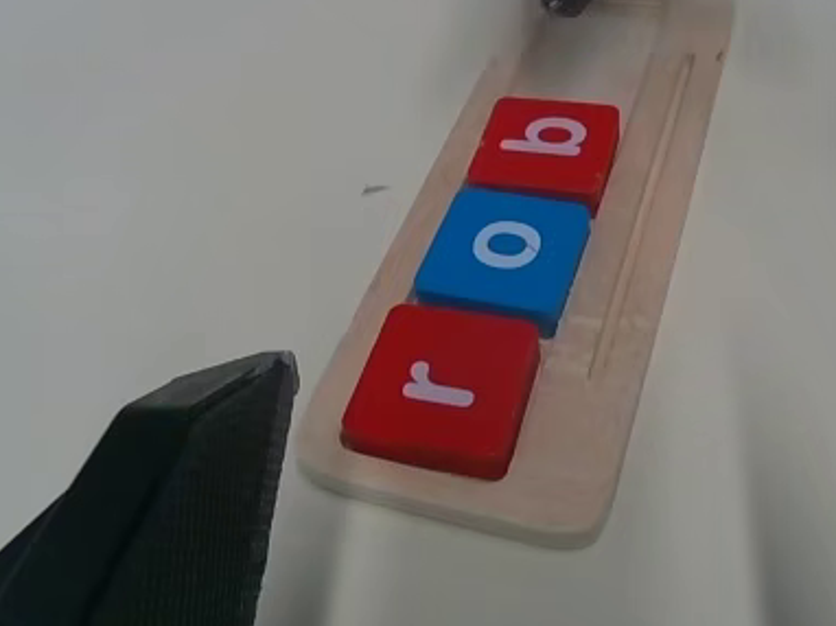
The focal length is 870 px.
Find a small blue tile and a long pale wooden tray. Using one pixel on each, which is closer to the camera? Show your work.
Small blue tile: pixel (504, 254), depth ~ 17.6 cm
Long pale wooden tray: pixel (644, 51), depth ~ 23.1 cm
Compare the depths: 17.6 < 23.1
Answer: small blue tile
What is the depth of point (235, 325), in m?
0.180
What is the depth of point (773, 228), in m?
0.188
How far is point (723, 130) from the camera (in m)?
0.210
